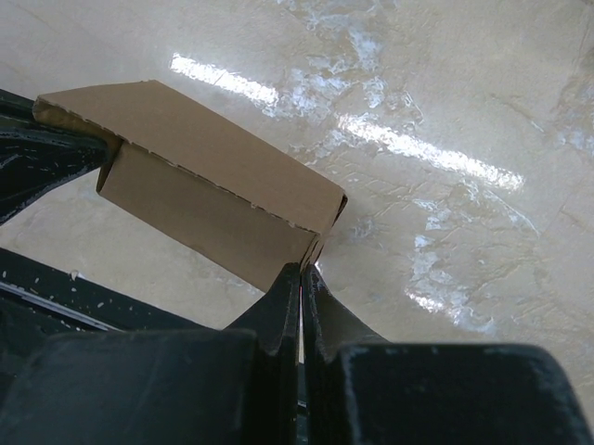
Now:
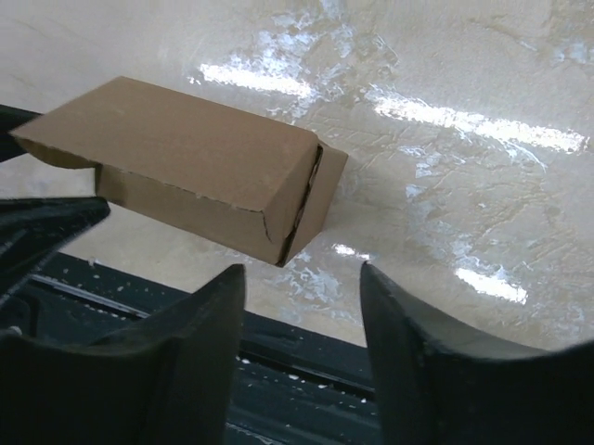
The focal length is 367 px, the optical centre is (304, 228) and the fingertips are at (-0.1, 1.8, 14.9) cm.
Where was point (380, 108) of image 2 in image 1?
[401, 160]
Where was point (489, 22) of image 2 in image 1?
[507, 100]
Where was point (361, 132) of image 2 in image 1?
[380, 180]
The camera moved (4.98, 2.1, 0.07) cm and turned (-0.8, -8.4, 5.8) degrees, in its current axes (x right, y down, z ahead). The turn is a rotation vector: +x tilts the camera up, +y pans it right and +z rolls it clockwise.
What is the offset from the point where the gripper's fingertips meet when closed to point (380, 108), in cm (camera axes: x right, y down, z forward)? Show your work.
Match in image 1: (401, 160)
Lens distortion: small
With the camera's turn undone = (401, 160) rotated by (0.8, 8.4, -5.8) degrees = (453, 138)
Disparity in x = 453 − 380 = 73 px
Pixels from centre = 453 − 304 = 149 px
Depth = (focal length × move right − pixels from centre × move ahead) / disparity = (367 × 4.98 − 149 × 0.07) / 73 = (1827.66 − 10.43) / 73 = 1817.23 / 73 = 24.9 cm
Right of the camera = (x − centre x) × depth / focal length = (380 − 304) × 24.9 / 367 = 5.2 cm
Down from the camera = (y − centre y) × depth / focal length = (108 − 228) × 24.9 / 367 = -8.1 cm
Offset = (right, down, depth) − fingertips = (5.2, -8.1, 24.9) − (-0.1, 1.8, 14.9) = (5.3, -9.9, 10.0) cm
Would the fingertips close on that exact spot? no
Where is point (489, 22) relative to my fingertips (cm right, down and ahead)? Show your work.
Match in image 1: (507, 100)
Lens distortion: small
With the camera's turn undone = (507, 100) rotated by (0.8, 8.4, -5.8) degrees = (569, 56)
Disparity in x = 569 − 489 = 80 px
Pixels from centre = 569 − 304 = 265 px
Depth = (focal length × move right − pixels from centre × move ahead) / disparity = (367 × 4.98 − 265 × 0.07) / 80 = (1827.66 − 18.55) / 80 = 1809.11 / 80 = 22.6 cm
Right of the camera ≈ 11.6 cm
Down from the camera ≈ -12.9 cm
Offset = (right, down, depth) − fingertips = (11.6, -12.9, 22.6) − (-0.1, 1.8, 14.9) = (11.7, -14.7, 7.7) cm
Would the fingertips close on that exact spot? no
